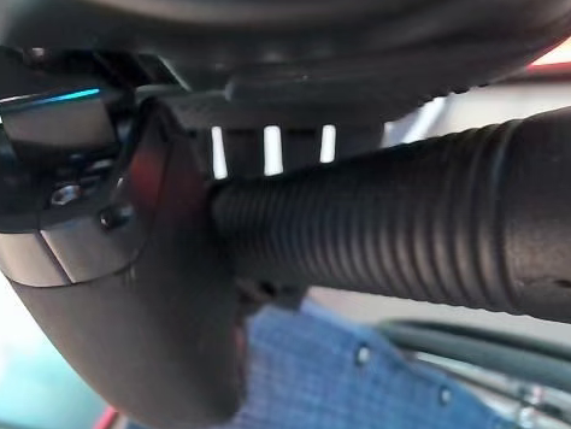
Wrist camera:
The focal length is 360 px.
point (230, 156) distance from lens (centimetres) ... 10.7
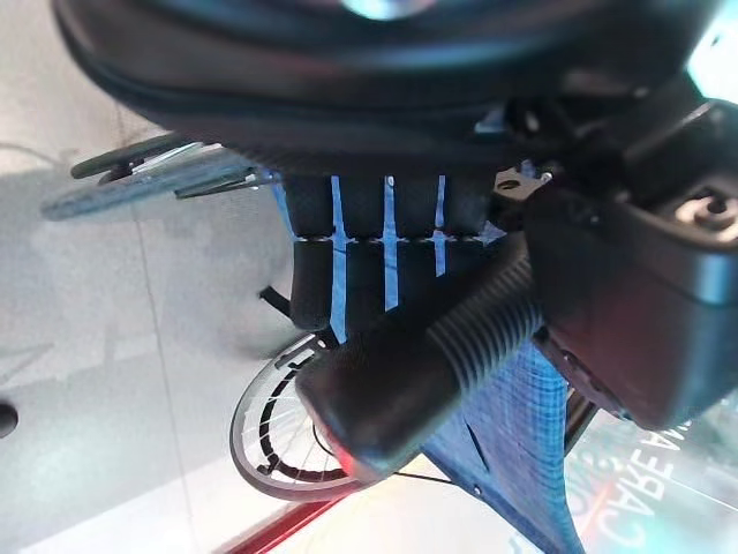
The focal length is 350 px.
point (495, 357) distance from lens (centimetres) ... 8.6
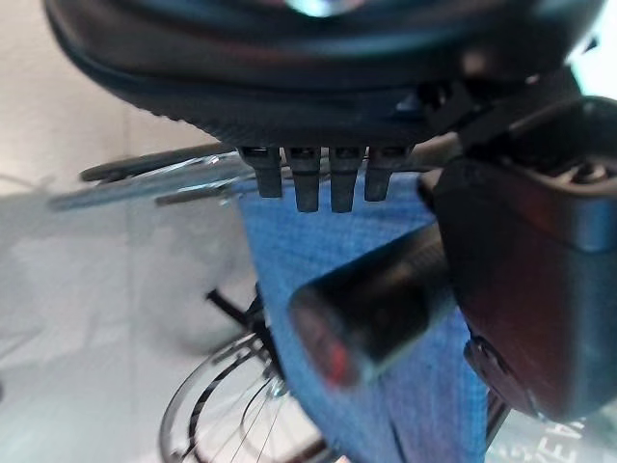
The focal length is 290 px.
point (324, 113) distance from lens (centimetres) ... 6.2
